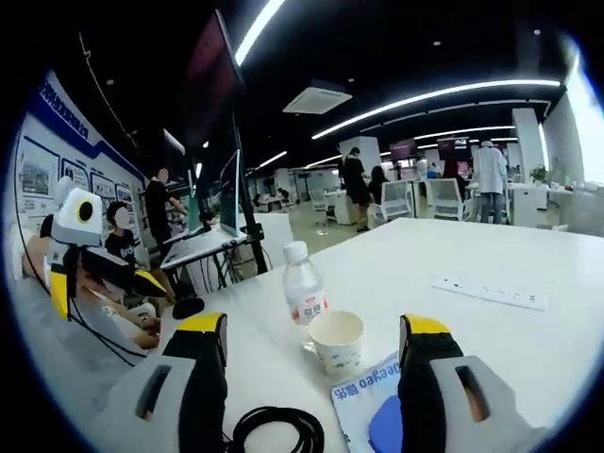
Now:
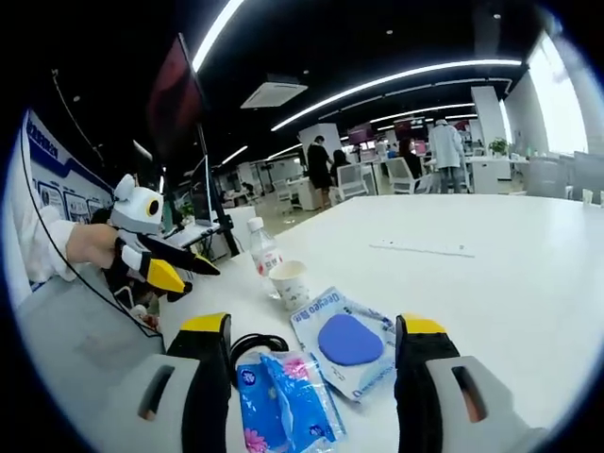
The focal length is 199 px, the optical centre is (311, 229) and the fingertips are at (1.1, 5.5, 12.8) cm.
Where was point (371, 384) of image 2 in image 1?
out of view
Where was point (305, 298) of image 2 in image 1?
[354, 365]
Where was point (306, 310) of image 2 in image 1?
[355, 383]
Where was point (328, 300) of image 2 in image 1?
[387, 372]
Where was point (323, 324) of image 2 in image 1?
[377, 407]
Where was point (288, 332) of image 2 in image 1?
[326, 410]
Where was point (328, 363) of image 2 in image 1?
out of view
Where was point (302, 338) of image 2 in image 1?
[346, 425]
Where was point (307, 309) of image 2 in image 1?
[356, 382]
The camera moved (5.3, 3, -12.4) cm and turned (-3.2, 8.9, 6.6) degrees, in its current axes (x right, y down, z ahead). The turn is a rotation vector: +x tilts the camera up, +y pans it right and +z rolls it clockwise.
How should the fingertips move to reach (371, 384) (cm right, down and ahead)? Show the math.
Same point in image 1: out of view, so can't triangulate
Estimated depth ≈ 16.3 cm
Right of the camera ≈ 6.6 cm
Down from the camera ≈ 17.1 cm
From the fingertips = (right, down, depth) - fingertips = (6.6, 17.1, 16.3) - (1.1, 5.5, 12.8) = (5.5, 11.6, 3.5) cm
If I closed now, would that point be between the fingertips? no
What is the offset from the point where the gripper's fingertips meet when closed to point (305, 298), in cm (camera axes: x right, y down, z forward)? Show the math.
Same point in image 1: (354, 365)
Lens distortion: too large to triangulate
Estimated depth ≈ 35.0 cm
Right of the camera ≈ -1.1 cm
Down from the camera ≈ 12.6 cm
From the fingertips = (right, down, depth) - fingertips = (-1.1, 12.6, 35.0) - (1.1, 5.5, 12.8) = (-2.2, 7.1, 22.2) cm
If I closed now, would that point be between the fingertips? no
